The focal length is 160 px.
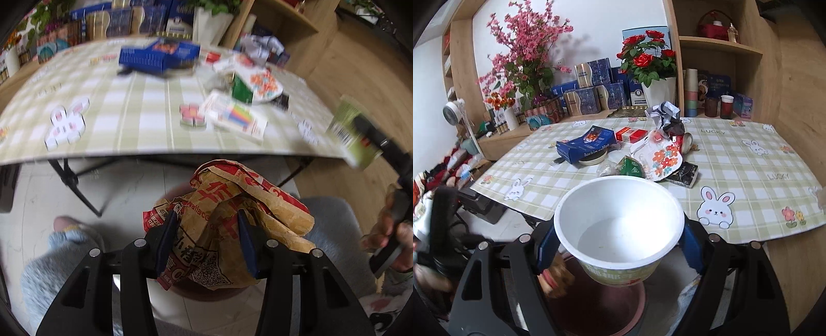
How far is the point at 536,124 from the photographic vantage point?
89.7cm

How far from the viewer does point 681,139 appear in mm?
355

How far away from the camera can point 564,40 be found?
0.857 metres

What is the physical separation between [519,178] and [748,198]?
591mm

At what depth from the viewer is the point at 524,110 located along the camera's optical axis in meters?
1.102

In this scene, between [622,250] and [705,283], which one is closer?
[705,283]

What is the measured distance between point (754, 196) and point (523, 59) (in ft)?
4.422

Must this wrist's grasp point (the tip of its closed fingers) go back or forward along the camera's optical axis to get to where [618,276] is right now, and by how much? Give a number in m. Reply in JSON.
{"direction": "back", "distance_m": 0.054}

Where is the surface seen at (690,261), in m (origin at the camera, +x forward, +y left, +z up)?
(0.073, -0.041, -0.055)

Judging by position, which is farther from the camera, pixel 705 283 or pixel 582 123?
pixel 582 123

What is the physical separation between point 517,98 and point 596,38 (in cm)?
86.4

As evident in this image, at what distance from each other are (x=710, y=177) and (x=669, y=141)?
0.125m

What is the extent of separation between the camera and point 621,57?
591 millimetres

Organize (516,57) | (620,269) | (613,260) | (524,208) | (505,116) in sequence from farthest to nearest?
(505,116), (516,57), (524,208), (613,260), (620,269)

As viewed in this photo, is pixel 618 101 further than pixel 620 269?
Yes

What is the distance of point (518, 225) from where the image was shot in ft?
2.816

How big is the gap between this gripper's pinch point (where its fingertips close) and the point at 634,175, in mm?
197

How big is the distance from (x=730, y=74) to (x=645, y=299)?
1.157m

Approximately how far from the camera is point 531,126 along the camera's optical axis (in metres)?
0.916

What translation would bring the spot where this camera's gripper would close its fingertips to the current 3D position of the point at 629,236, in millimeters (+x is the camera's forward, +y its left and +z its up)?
(2, -7, -26)

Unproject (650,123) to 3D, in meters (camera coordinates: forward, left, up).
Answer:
(0.599, -0.119, 0.164)

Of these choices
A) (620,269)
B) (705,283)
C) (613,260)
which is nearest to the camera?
(705,283)

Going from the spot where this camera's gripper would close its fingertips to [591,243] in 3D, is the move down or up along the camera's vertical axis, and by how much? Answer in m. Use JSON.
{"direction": "down", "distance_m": 0.030}

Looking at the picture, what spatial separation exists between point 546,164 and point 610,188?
390 millimetres

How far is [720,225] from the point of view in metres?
0.213

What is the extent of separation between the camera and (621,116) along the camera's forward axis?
0.799 meters

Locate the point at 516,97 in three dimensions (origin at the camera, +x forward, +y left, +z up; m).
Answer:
(1.132, 0.936, 0.614)
